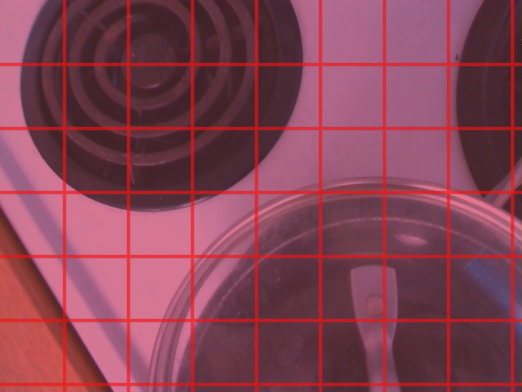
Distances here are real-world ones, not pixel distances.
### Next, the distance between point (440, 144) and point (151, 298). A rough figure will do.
19 centimeters.

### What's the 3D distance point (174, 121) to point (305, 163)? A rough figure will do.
8 centimeters.

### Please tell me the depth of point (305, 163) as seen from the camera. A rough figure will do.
29 centimeters.

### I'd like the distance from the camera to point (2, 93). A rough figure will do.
33 centimeters.

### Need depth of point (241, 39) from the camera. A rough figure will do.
30 centimeters.

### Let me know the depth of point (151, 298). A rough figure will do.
29 centimeters.

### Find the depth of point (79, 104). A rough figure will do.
30 centimeters.

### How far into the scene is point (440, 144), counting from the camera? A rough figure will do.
29 centimeters.

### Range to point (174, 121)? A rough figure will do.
30 centimeters.

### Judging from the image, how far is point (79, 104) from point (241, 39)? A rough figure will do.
11 centimeters.

